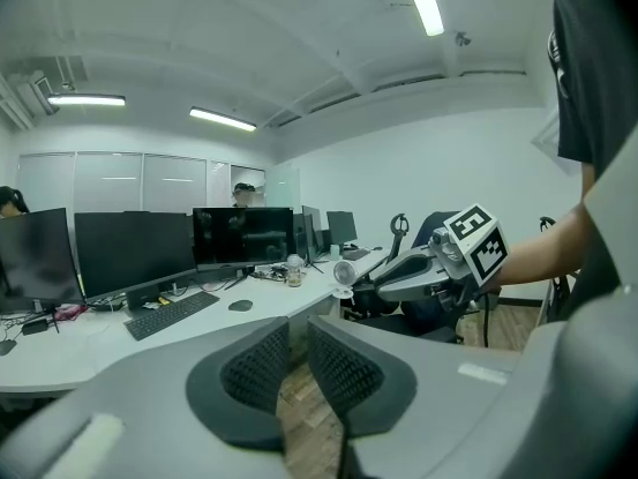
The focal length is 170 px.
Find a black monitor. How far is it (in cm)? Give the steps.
Pixel: (232, 237)
Edge pixels: (195, 239), (292, 233)
Apparent size = sqrt((292 - 195)^2 + (239 - 233)^2) = 97 px
Real size: about 59.9 cm
Depth = focal length * real size / apparent size = 170 * 59.9 / 97 = 105.0 cm
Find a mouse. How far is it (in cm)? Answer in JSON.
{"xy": [245, 305], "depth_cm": 71.9}
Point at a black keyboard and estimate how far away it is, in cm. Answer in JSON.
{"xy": [157, 324], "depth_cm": 49.4}
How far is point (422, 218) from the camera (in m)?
2.357
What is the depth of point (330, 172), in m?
3.329
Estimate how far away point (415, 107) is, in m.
2.279
